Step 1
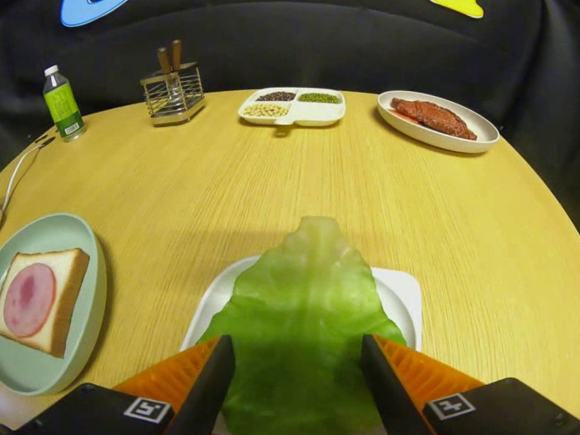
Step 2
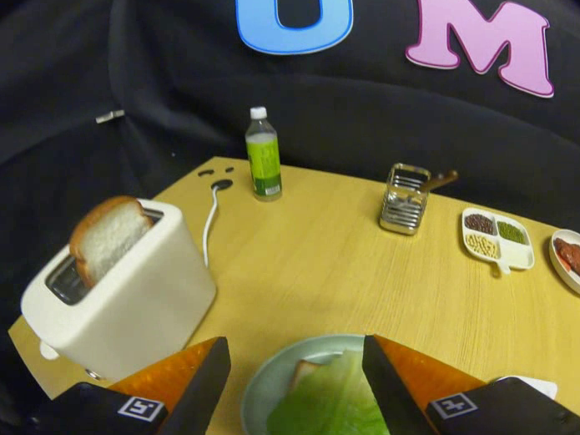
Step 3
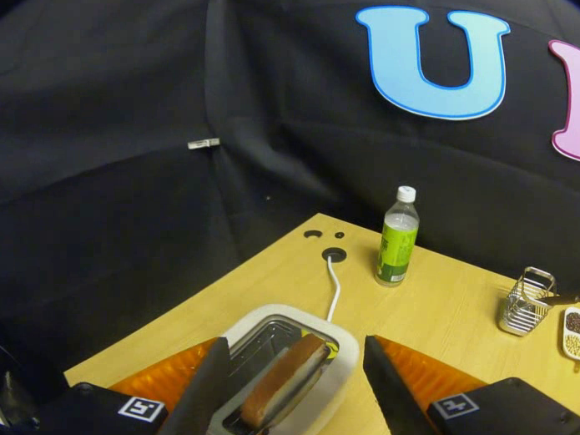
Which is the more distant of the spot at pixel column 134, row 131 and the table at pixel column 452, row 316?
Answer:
the spot at pixel column 134, row 131
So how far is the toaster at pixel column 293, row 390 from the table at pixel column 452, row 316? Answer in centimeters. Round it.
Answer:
about 39 cm
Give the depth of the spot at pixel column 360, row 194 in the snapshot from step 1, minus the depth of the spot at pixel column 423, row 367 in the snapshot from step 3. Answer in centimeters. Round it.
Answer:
16 cm
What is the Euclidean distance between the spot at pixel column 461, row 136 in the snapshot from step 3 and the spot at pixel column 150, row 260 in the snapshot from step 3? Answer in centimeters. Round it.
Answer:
about 88 cm
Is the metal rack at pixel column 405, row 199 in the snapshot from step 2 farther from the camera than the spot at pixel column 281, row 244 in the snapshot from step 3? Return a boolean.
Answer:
false
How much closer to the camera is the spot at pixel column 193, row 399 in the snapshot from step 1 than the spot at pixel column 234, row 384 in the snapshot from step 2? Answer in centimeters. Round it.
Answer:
17 cm
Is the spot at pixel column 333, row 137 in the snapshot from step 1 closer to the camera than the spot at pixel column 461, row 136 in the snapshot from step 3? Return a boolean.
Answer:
true
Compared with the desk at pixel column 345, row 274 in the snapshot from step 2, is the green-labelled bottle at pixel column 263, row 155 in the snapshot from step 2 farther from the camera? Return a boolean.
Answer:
true
